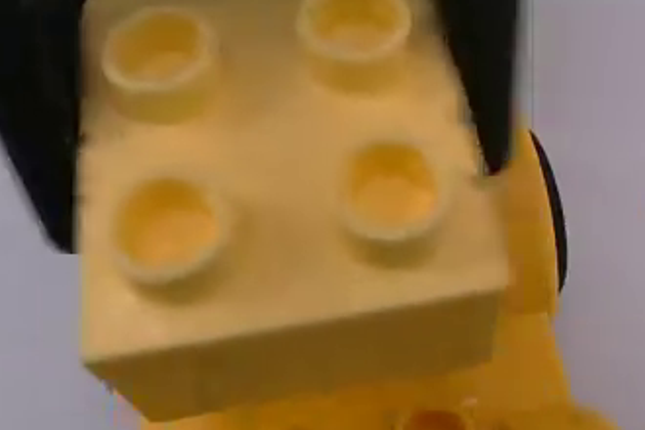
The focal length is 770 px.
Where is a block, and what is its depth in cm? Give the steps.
Location: (290, 219)
Endpoints: (78, 210), (477, 155)
Apparent size = √((477 − 78)² + (210 − 155)²) = 403 px
Actual size ≈ 3.2 cm
Distance from the camera = focal length × actual size / apparent size = 770 × 3.2 / 403 = 6.1 cm
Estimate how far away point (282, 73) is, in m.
0.066
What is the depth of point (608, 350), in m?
0.114
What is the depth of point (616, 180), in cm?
13.1
